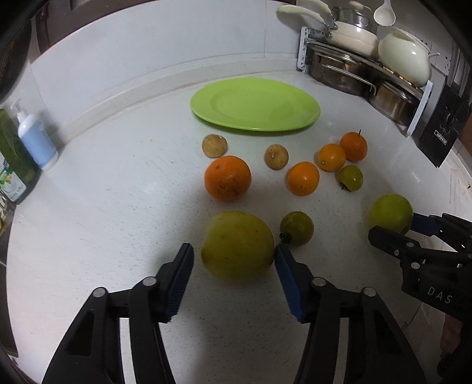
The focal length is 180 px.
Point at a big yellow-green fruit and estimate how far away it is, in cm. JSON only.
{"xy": [238, 247], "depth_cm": 10.1}
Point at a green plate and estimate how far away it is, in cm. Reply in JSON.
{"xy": [243, 103], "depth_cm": 28.7}
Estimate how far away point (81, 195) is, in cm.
18.7
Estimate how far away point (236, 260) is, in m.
0.100
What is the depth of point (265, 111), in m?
0.268
